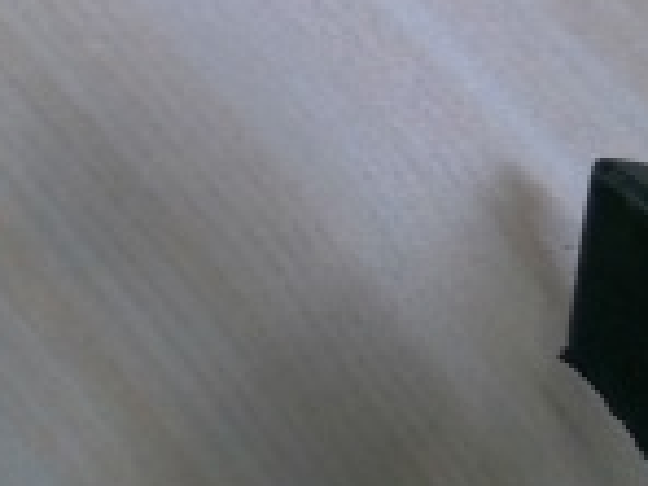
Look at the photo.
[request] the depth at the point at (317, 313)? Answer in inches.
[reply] Roughly 4.7 inches
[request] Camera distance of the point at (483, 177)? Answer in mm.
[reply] Roughly 122 millimeters
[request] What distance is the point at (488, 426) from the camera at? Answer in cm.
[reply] Roughly 12.3 centimeters
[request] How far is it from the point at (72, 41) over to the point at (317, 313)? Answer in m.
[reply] Roughly 0.046 meters
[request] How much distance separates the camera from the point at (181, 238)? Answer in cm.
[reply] Roughly 11.8 centimeters
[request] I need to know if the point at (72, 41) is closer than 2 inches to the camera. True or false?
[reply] False
